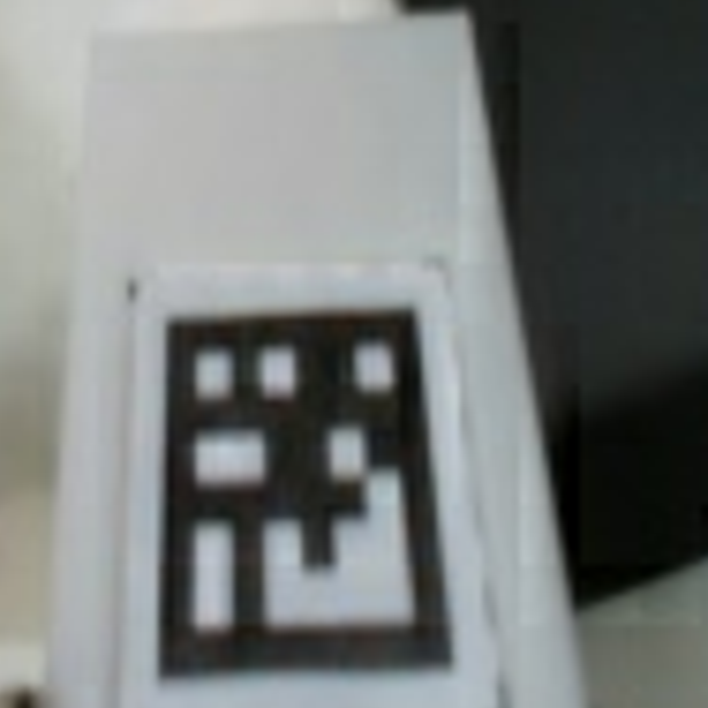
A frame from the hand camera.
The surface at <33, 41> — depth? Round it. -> The estimated depth of the surface at <33, 41> from the camera is 14 cm.
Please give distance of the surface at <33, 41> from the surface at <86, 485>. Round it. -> Taking depth into account, the surface at <33, 41> and the surface at <86, 485> are 8 cm apart.
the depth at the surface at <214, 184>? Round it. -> From where the picture was taken, the surface at <214, 184> is about 9 cm away.
